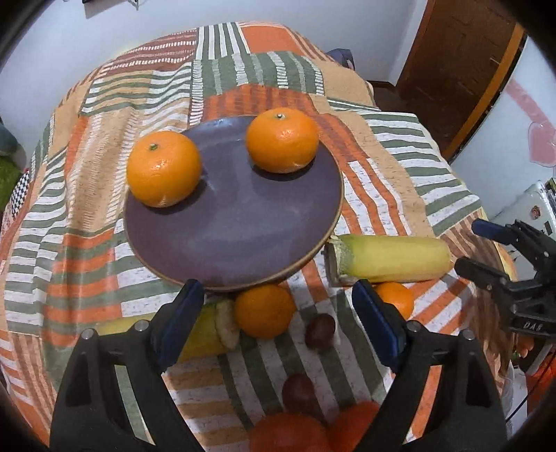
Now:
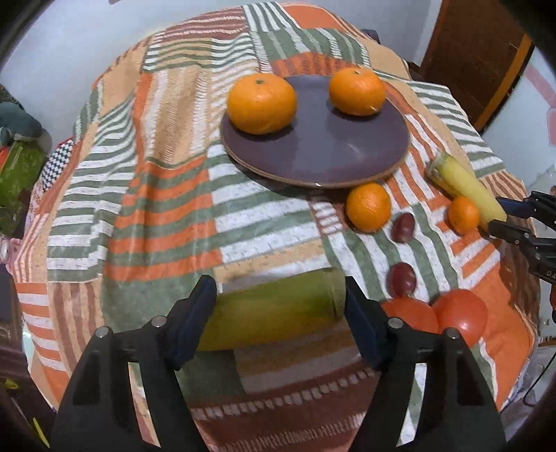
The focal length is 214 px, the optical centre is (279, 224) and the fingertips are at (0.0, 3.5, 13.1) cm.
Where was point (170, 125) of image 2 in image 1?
[90, 187]
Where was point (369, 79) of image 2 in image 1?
[292, 125]
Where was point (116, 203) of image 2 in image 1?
[48, 270]
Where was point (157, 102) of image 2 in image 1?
[82, 158]
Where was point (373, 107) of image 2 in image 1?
[296, 164]
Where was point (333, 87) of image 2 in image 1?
[248, 139]
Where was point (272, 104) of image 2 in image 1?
[163, 175]
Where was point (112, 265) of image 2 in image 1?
[48, 330]
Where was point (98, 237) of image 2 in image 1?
[36, 302]
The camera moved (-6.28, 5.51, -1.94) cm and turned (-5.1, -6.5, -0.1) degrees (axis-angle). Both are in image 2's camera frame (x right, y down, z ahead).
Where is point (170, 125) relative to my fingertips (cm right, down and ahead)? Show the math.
Match in image 1: (90, 187)
Lens distortion: too large to triangulate
Depth by eye ≈ 19.9 cm
Right of the camera ≈ -12.2 cm
Down from the camera ≈ -11.1 cm
Offset = (right, down, depth) − fingertips = (-12.2, -11.1, 19.9) − (0.0, 3.5, 13.1) = (-12.2, -14.6, 6.8) cm
Between the fingers? no
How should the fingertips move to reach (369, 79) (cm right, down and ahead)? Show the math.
Match in image 1: (292, 125)
Lens distortion: too large to triangulate
Depth by eye ≈ 16.9 cm
Right of the camera ≈ 9.3 cm
Down from the camera ≈ -14.9 cm
Offset = (right, down, depth) − fingertips = (9.3, -14.9, 16.9) − (0.0, 3.5, 13.1) = (9.3, -18.4, 3.8) cm
Between the fingers? no
